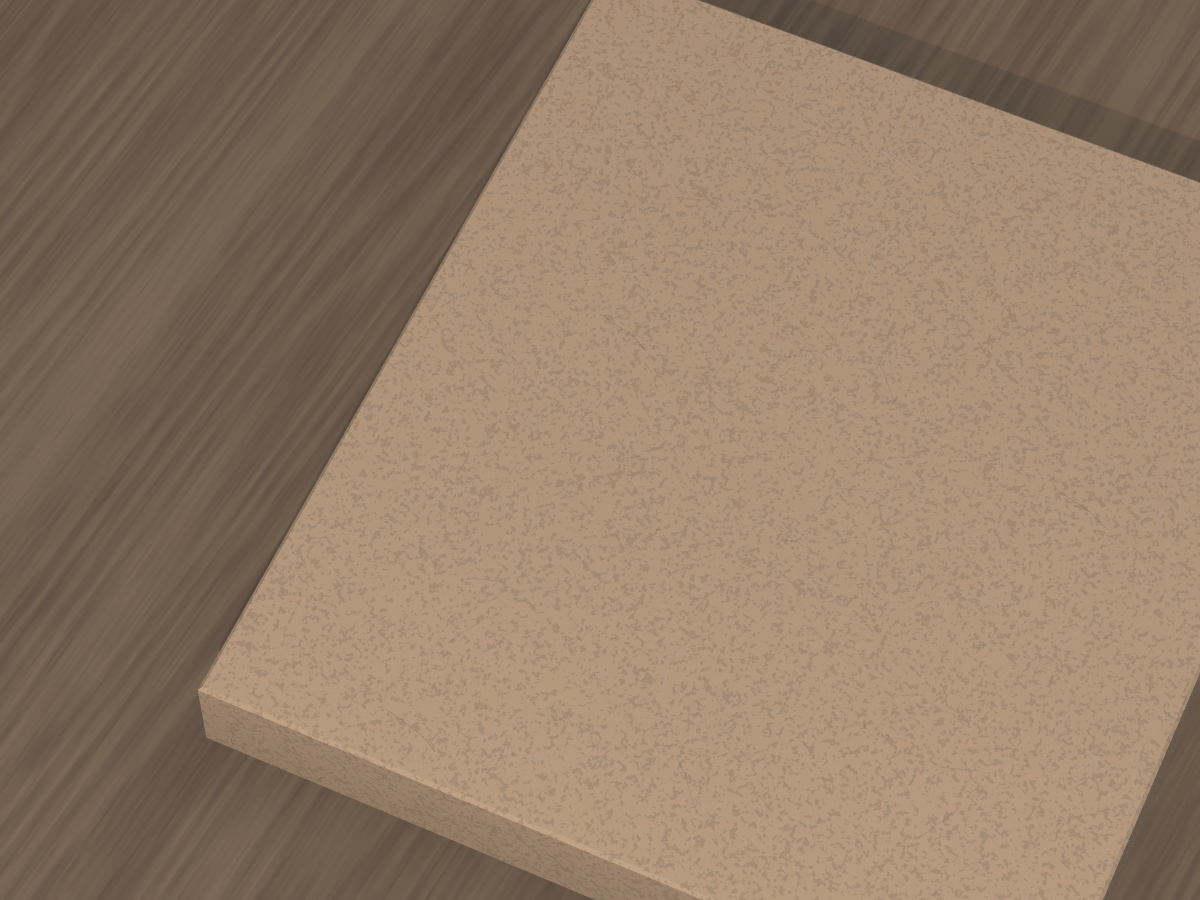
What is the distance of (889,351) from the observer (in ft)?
2.89

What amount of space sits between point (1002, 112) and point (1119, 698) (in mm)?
150

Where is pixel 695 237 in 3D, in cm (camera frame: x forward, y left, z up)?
(89.6, -2.1, 4.7)

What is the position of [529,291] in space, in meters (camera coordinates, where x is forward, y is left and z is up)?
(0.889, 0.016, 0.035)

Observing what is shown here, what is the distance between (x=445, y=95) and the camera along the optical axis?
945mm

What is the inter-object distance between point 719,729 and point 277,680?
3.64 inches

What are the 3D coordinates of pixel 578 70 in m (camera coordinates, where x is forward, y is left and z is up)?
(0.920, 0.005, 0.086)

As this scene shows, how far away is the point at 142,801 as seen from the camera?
0.85 metres

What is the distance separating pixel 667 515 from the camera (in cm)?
86.0

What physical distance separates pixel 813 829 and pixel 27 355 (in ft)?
0.71

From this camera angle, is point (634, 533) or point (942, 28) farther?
point (942, 28)

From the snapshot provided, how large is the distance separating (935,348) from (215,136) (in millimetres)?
180

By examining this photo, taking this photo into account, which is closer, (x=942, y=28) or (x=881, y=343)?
(x=881, y=343)

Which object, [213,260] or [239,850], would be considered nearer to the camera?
[239,850]

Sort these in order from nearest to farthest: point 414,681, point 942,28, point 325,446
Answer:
1. point 414,681
2. point 325,446
3. point 942,28

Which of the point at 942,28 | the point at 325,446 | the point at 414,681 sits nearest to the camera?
the point at 414,681

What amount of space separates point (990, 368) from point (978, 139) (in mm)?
61

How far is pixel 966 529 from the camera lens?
85.8 centimetres

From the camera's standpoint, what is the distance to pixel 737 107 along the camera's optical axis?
91.4 cm

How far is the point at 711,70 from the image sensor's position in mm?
920

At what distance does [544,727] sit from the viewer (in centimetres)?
83.4

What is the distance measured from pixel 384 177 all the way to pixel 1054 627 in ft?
0.65

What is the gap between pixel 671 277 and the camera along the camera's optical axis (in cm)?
89.1
